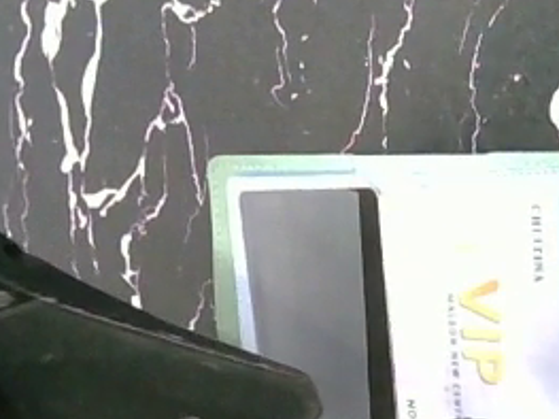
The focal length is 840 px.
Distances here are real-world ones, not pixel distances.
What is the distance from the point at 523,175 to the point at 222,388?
0.294 feet

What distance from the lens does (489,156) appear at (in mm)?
208

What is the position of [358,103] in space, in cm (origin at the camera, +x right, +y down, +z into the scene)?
(2.2, -2.9, 24.0)

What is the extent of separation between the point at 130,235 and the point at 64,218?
0.139ft

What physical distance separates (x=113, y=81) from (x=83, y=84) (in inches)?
0.71

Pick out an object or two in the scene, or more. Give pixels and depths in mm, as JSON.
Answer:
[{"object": "white card", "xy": [509, 352], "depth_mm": 205}, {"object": "dark grey card", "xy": [311, 320], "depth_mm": 249}]

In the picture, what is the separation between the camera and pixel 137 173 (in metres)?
0.31

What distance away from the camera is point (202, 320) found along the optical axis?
0.30m

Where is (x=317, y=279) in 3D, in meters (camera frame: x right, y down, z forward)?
(0.011, 0.021, 0.245)

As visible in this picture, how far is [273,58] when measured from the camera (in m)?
0.26

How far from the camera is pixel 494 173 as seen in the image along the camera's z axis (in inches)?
8.09

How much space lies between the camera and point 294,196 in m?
0.25

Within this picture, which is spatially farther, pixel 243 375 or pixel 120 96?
pixel 120 96

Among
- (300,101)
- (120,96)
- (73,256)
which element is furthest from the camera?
(73,256)

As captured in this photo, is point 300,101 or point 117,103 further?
point 117,103

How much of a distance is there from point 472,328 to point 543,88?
0.06 m

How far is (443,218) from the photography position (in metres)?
0.21

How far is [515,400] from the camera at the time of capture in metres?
0.20
